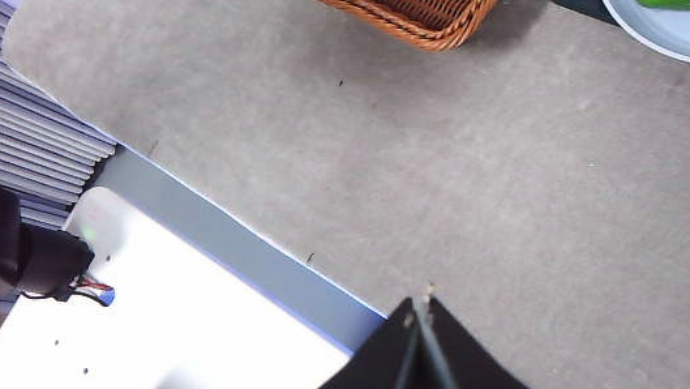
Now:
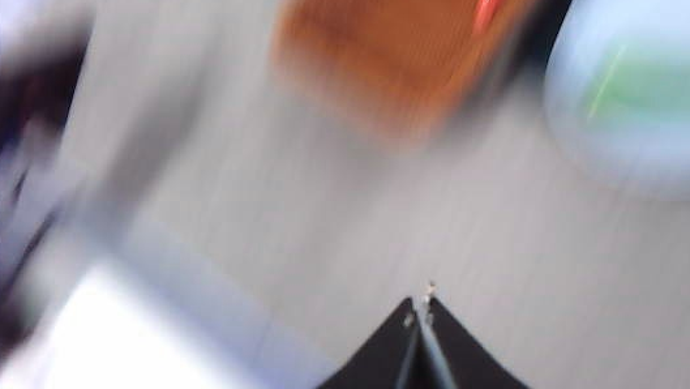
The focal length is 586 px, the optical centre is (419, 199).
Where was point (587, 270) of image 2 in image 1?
[638, 185]
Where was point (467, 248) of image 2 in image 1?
[509, 168]
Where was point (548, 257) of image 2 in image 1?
[596, 174]
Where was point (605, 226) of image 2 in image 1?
[658, 137]
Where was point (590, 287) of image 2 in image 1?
[641, 203]
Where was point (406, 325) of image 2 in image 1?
on the gripper
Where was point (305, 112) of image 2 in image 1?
[333, 35]
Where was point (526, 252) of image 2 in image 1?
[571, 169]
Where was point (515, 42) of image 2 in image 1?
out of view
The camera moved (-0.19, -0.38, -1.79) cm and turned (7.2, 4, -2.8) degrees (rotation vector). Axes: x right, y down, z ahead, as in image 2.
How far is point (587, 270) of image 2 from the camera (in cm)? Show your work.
Same point in image 1: (638, 185)
Lens distortion: small
Corrected for the turn = (638, 185) rotated by (-7.2, -4, 2.8) degrees = (592, 268)
Disparity in x = 592 - 587 = 5 px, too small to triangulate
Depth by eye ≈ 43.7 cm
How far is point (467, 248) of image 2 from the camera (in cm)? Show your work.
Same point in image 1: (509, 168)
Lens distortion: small
Corrected for the turn = (509, 168) rotated by (-7.2, -4, 2.8) degrees = (467, 245)
Disparity in y = 245 - 248 = -3 px, too small to triangulate
Depth by eye ≈ 47.1 cm
